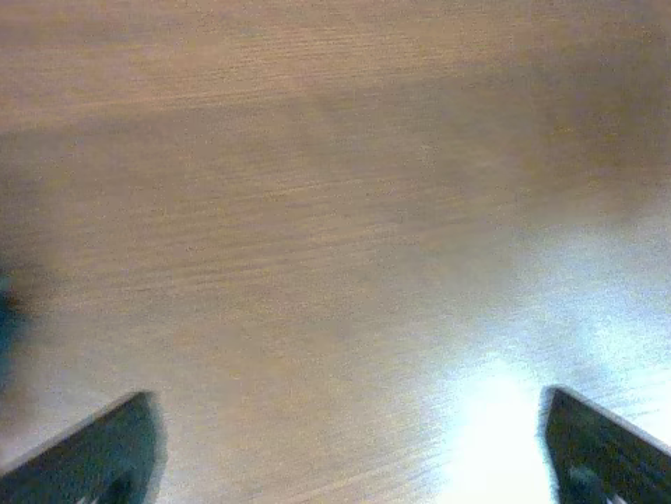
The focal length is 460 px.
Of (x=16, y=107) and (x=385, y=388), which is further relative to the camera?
(x=385, y=388)

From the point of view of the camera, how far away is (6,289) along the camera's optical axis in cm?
25.5

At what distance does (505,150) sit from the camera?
0.974 ft

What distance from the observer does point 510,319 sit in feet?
1.017

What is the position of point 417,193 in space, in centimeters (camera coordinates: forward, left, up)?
(29.0, -5.3, 3.7)

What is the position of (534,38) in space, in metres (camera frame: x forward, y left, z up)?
(0.293, -0.132, 0.141)

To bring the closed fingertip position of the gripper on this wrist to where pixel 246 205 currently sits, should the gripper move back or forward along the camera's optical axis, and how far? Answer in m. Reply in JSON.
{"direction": "forward", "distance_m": 0.177}

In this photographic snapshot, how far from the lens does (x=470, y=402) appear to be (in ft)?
1.019

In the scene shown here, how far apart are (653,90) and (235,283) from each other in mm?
319

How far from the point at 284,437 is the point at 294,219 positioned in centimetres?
13.9

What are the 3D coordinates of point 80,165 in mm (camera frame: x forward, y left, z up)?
(255, 141, 48)

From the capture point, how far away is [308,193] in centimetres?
27.8

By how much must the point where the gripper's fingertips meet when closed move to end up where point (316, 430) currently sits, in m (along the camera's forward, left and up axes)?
(0.198, 0.015, -0.081)

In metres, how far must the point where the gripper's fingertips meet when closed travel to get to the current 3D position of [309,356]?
0.196

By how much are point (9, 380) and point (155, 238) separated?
0.113 meters

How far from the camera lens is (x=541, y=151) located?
0.302 m

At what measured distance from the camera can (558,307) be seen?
31.5 cm

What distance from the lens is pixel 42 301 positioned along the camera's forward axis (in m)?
0.259

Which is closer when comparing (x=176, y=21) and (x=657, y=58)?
(x=176, y=21)

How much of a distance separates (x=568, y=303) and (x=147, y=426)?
30.4 cm

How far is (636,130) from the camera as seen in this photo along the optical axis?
1.027 ft

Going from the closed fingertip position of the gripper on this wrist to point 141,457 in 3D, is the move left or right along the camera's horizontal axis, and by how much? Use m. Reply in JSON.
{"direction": "left", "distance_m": 0.040}

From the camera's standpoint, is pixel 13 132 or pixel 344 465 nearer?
pixel 13 132

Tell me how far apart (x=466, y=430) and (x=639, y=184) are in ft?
0.710

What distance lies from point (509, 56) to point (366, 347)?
211mm
